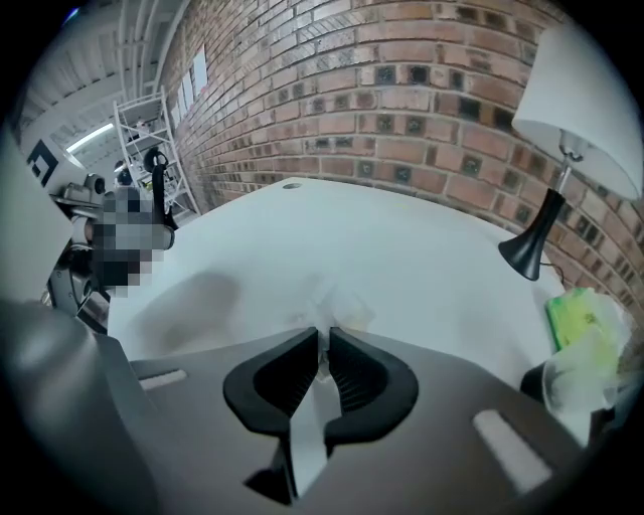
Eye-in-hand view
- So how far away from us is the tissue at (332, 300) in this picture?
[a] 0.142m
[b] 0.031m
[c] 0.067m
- a
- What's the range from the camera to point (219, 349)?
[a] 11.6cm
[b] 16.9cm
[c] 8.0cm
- a
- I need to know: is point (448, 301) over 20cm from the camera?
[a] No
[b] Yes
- a
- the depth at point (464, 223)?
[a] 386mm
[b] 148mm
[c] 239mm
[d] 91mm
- c
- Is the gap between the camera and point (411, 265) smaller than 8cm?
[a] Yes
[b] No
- b
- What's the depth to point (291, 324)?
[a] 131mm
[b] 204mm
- a
